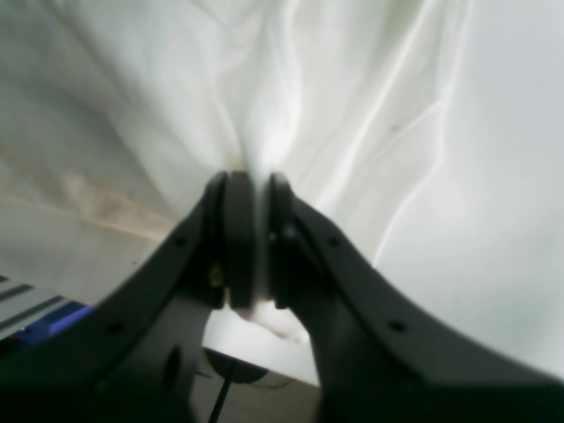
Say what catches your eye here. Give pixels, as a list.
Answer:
- cloth (263, 118)

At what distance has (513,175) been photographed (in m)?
0.178

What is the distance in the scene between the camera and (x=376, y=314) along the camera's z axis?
6.2 cm

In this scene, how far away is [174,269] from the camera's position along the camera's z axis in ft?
0.237

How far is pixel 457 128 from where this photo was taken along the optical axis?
0.578 ft

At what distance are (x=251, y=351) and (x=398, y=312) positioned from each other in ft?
0.519

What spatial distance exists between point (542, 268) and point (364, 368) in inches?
6.75

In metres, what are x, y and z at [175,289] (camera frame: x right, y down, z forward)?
(-0.023, 0.017, 0.067)

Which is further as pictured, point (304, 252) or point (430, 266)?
point (430, 266)

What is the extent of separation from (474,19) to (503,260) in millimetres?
126

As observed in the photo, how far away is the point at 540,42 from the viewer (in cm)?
16.9

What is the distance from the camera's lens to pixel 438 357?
0.053 meters

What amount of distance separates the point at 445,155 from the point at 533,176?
46 mm

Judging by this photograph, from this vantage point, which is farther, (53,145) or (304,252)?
(53,145)

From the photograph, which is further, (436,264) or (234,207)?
(436,264)

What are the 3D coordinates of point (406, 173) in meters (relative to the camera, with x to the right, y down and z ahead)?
(0.059, -0.019, 0.160)

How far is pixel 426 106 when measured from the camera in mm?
156

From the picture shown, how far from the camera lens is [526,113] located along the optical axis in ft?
0.569
